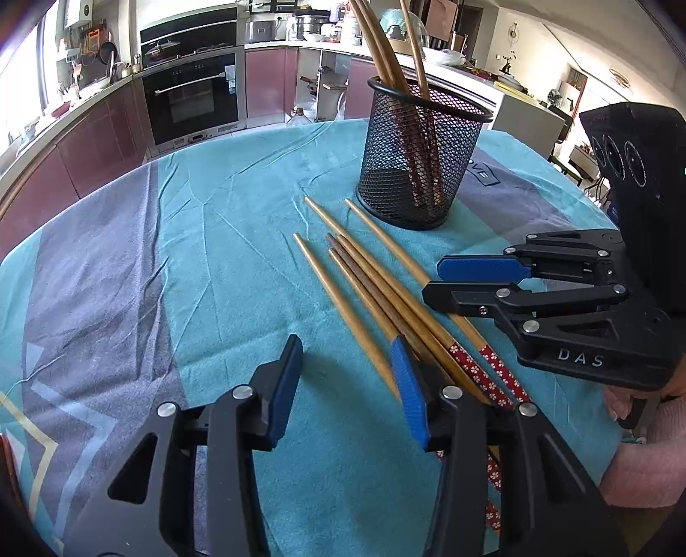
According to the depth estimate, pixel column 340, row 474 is nine centimetres from the camera.
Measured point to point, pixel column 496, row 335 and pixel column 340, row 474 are twelve centimetres apart.
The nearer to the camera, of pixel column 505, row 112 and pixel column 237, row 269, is pixel column 237, row 269.
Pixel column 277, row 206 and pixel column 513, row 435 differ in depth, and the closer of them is pixel column 513, row 435.
